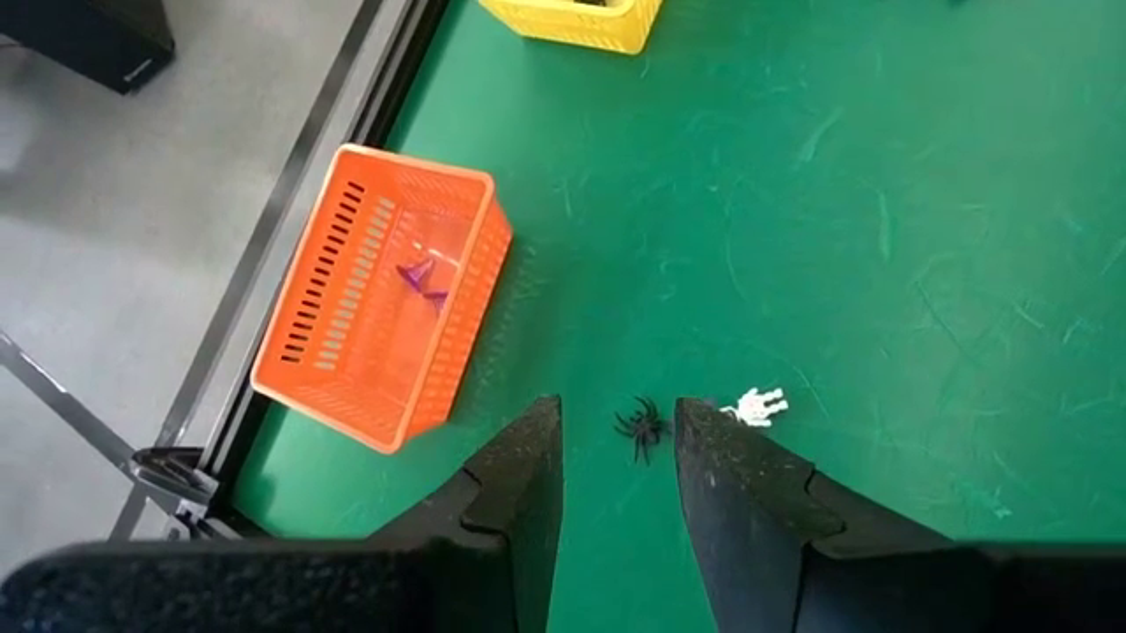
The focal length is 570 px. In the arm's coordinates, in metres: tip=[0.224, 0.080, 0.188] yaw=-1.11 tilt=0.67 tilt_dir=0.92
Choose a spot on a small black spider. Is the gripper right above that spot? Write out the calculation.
Small black spider: at (643, 428)
Spot straight below the gripper: (716, 446)
Offset right in the picture ≈ -0.036 m
Offset up in the picture ≈ 0.010 m
Picture right, in the arm's axes = (cos(yaw), sin(yaw)) = (cos(-1.11), sin(-1.11)) = (0.445, -0.896)
Picture up, in the arm's axes = (-sin(yaw), cos(yaw)) = (0.896, 0.445)
Move = offset right × picture right + offset up × picture up = -0.036 × (0.445, -0.896) + 0.010 × (0.896, 0.445) = (-0.007, 0.037) m
Target = tip + move = (0.224, 0.080) + (-0.007, 0.037) = (0.217, 0.117) m
Length of the move = √((-0.007)² + 0.037²) = 0.038 m
Lined up (within 0.02 m)? 0.038 ≥ 0.02, so no
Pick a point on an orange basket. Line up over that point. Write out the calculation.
Orange basket: at (409, 231)
Spot straight below the gripper: (716, 446)
Offset right in the picture ≈ -0.185 m
Offset up in the picture ≈ 0.139 m
Picture right, in the arm's axes = (cos(yaw), sin(yaw)) = (cos(-1.11), sin(-1.11)) = (0.445, -0.896)
Picture up, in the arm's axes = (-sin(yaw), cos(yaw)) = (0.896, 0.445)
Move = offset right × picture right + offset up × picture up = -0.185 × (0.445, -0.896) + 0.139 × (0.896, 0.445) = (0.042, 0.228) m
Target = tip + move = (0.224, 0.080) + (0.042, 0.228) = (0.266, 0.308) m
Length of the move = √(0.042² + 0.228²) = 0.232 m
Lined up before the move (within 0.02 m)? 0.232 ≥ 0.02, so no
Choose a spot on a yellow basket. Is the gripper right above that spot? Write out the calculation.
Yellow basket: at (611, 27)
Spot straight below the gripper: (716, 446)
Offset right in the picture ≈ -0.038 m
Offset up in the picture ≈ 0.228 m
Picture right, in the arm's axes = (cos(yaw), sin(yaw)) = (cos(-1.11), sin(-1.11)) = (0.445, -0.896)
Picture up, in the arm's axes = (-sin(yaw), cos(yaw)) = (0.896, 0.445)
Move = offset right × picture right + offset up × picture up = -0.038 × (0.445, -0.896) + 0.228 × (0.896, 0.445) = (0.187, 0.136) m
Target = tip + move = (0.224, 0.080) + (0.187, 0.136) = (0.411, 0.216) m
Length of the move = √(0.187² + 0.136²) = 0.231 m
Lined up (within 0.02 m)? 0.231 ≥ 0.02, so no
